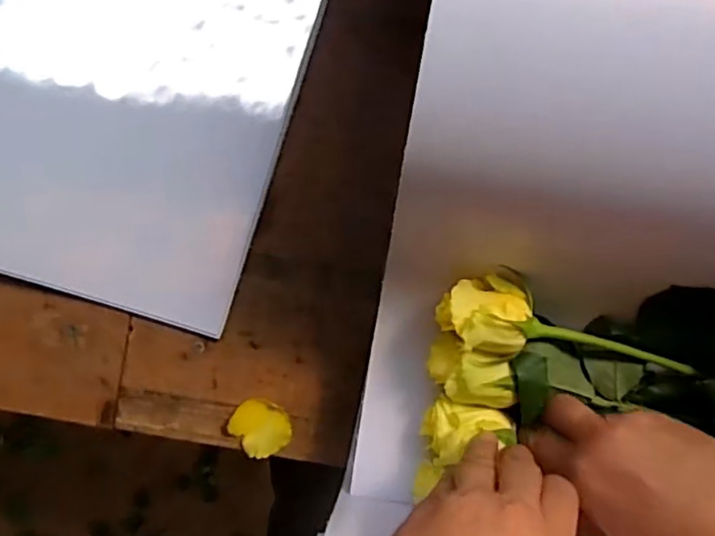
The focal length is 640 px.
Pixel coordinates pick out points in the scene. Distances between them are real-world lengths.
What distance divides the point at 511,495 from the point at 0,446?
1360mm

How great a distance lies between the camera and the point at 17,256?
41.0 centimetres

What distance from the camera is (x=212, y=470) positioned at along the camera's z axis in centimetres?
126.3

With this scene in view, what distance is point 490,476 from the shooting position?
276mm

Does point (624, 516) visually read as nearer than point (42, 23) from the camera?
Yes

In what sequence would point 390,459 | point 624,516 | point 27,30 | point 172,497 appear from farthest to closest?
point 172,497
point 27,30
point 390,459
point 624,516

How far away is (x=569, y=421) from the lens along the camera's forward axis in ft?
1.02

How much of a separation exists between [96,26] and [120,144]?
0.08m

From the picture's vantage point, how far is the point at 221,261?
0.42 metres

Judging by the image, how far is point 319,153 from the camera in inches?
16.58

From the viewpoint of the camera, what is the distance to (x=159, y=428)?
0.42m

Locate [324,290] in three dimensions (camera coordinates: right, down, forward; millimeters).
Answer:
(-22, 15, 424)

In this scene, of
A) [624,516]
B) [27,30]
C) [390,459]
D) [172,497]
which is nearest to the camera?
[624,516]

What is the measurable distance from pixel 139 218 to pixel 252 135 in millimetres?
92

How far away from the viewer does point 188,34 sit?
16.31 inches

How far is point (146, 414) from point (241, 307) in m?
0.10

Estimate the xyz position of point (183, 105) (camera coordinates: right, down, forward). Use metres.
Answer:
(-0.114, -0.106, 0.417)

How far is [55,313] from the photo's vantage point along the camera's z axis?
42.5 cm

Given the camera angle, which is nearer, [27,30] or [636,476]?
[636,476]

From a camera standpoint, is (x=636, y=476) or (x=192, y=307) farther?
(x=192, y=307)

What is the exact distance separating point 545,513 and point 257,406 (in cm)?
21.5

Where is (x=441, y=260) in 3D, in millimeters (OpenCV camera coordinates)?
(42, -4, 319)
